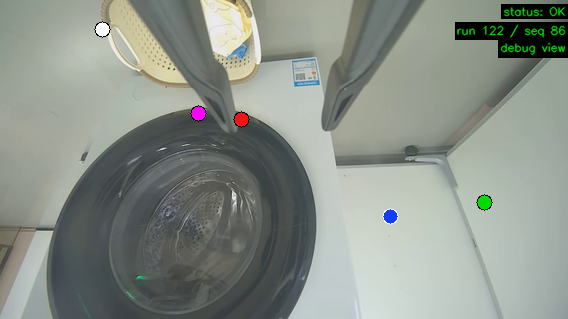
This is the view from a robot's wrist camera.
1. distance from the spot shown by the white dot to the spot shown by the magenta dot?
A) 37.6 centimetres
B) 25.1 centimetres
A
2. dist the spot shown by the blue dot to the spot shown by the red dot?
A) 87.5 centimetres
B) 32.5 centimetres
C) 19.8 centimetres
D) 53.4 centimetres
A
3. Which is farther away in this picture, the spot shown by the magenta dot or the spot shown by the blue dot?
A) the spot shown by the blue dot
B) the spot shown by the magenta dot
A
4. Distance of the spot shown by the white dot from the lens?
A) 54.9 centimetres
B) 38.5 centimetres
A
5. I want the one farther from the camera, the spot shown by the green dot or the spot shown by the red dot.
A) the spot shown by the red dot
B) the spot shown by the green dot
B
